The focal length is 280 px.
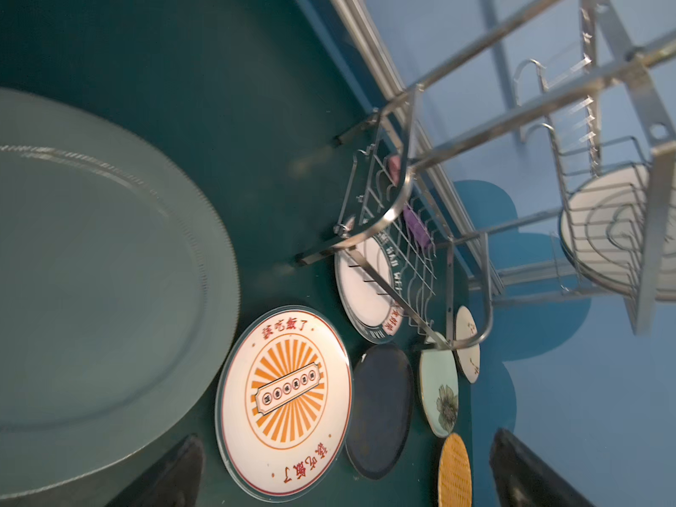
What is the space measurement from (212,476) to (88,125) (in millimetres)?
273

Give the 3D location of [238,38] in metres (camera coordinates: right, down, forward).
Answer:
(-0.119, -0.240, 0.373)

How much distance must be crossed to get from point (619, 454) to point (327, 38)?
0.996 meters

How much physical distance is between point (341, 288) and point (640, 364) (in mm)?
774

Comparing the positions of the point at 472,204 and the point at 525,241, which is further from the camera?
the point at 525,241

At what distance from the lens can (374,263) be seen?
1.557ft

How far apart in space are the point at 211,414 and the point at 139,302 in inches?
4.29

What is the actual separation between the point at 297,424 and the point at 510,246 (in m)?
0.797

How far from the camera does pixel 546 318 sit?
0.795 metres

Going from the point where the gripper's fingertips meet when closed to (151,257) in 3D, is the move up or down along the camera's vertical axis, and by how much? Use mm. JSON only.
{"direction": "up", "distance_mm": 56}

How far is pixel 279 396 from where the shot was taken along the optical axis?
292mm

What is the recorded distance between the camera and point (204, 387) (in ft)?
0.749

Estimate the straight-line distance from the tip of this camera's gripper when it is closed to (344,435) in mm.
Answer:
283

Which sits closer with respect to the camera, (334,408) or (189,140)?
(189,140)

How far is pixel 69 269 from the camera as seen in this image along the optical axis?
20.1cm

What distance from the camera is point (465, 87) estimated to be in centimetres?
53.6

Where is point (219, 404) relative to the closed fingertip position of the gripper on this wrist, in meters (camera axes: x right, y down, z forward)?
(-0.104, 0.064, 0.151)

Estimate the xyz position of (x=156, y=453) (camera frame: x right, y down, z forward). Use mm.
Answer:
(-139, 143, 208)

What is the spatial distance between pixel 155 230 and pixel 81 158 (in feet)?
0.200

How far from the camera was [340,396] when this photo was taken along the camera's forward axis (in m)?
0.345

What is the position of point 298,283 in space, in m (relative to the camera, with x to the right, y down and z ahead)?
(-0.049, 0.037, 0.354)

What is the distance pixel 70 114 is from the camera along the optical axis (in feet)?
0.688

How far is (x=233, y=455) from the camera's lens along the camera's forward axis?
9.51 inches

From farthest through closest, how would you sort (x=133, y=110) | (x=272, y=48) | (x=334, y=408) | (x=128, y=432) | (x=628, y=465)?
(x=628, y=465)
(x=272, y=48)
(x=334, y=408)
(x=133, y=110)
(x=128, y=432)

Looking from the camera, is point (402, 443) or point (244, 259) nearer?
point (244, 259)

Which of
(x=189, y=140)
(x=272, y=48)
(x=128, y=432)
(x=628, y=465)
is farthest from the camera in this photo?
(x=628, y=465)

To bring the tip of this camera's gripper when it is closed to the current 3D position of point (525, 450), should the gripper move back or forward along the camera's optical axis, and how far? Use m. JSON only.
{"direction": "back", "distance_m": 0.018}
